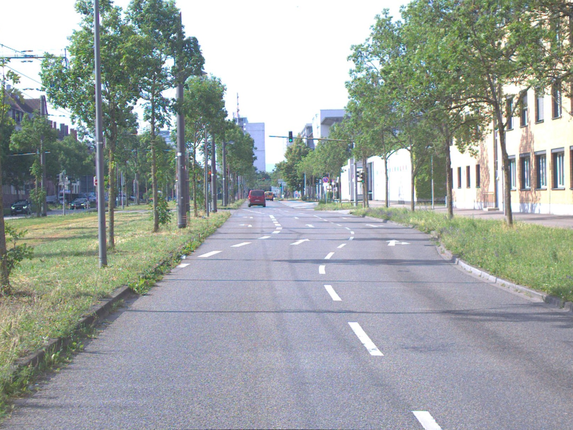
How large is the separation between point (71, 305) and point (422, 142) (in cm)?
5410

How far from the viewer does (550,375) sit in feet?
35.8

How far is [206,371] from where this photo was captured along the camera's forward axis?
35.5ft

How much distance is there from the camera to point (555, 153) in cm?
6511

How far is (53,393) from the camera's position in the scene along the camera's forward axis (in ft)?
31.0

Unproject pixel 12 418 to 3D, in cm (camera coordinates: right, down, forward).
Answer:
(-185, 136, 825)

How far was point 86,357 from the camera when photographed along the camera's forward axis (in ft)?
37.7

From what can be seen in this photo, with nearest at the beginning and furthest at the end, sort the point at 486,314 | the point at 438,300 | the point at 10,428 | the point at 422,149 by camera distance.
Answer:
the point at 10,428
the point at 486,314
the point at 438,300
the point at 422,149

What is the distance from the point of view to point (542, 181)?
2643 inches

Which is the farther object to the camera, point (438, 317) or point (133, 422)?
point (438, 317)

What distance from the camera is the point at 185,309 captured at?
642 inches

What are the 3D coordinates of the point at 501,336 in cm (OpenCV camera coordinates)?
(238, 134, 1367)

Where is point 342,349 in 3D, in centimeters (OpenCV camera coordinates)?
(56, 134, 1226)

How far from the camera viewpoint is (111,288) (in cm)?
1737

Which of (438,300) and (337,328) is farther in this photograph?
(438,300)

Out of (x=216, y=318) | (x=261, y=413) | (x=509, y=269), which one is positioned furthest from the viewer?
(x=509, y=269)

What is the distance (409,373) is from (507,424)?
2.43 metres

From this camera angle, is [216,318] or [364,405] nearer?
[364,405]

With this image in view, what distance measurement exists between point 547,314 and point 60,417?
367 inches

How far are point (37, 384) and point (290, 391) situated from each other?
6.52ft

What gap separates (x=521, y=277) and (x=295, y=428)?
13.5 m

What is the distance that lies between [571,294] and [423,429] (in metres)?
9.73

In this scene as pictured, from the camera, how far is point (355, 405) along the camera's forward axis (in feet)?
29.8
